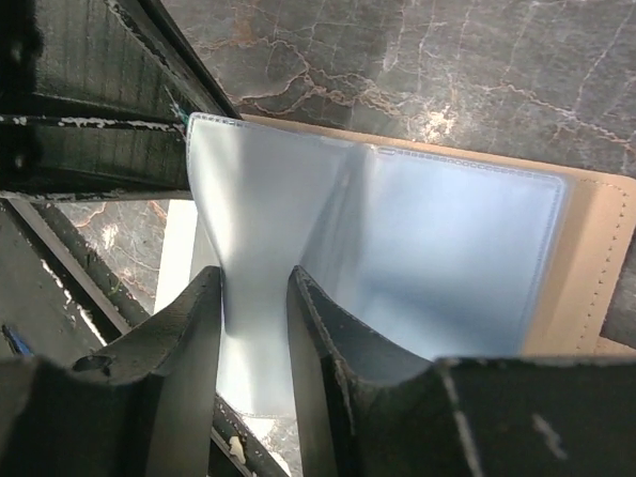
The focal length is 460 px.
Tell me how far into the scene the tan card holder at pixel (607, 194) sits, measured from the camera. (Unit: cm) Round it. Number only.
12
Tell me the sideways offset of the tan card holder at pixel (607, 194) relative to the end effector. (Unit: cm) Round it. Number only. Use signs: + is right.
9
